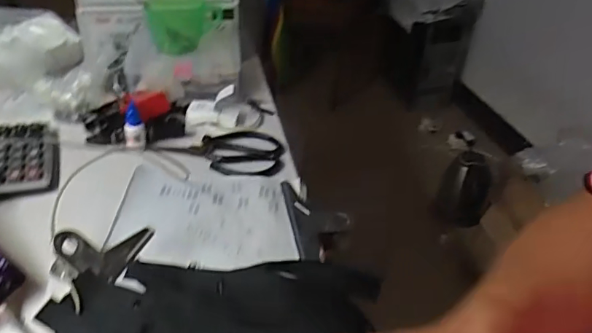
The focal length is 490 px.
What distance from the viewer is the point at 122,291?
44.7cm

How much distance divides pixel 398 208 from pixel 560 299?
1.823m

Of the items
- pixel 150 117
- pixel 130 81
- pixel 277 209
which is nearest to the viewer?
pixel 277 209

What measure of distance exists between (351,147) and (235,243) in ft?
5.839

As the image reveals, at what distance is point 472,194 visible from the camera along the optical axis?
1703mm

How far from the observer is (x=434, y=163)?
2.170 m

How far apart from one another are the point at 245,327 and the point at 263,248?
0.119 metres

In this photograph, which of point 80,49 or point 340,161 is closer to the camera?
point 80,49

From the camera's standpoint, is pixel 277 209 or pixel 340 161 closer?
pixel 277 209

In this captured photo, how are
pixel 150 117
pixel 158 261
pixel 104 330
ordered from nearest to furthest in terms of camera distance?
pixel 104 330, pixel 158 261, pixel 150 117

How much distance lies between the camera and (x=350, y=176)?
2.211m

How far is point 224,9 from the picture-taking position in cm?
83.9

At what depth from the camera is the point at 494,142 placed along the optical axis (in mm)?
2182

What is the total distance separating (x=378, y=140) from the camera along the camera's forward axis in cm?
222.6

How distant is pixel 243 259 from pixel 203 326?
0.104m

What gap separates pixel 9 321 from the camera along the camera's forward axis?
42.0cm

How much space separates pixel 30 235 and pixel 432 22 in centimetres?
196.7

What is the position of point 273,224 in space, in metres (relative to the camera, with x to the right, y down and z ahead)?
(-0.028, 0.066, 0.560)

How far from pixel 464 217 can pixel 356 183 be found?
53.7 cm

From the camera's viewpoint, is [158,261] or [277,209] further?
[277,209]

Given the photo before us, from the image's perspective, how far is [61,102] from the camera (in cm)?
69.5

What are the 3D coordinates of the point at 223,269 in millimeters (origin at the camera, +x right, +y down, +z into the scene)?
(-75, 104, 493)

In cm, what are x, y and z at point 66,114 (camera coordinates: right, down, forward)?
(-34.3, -7.9, 69.9)
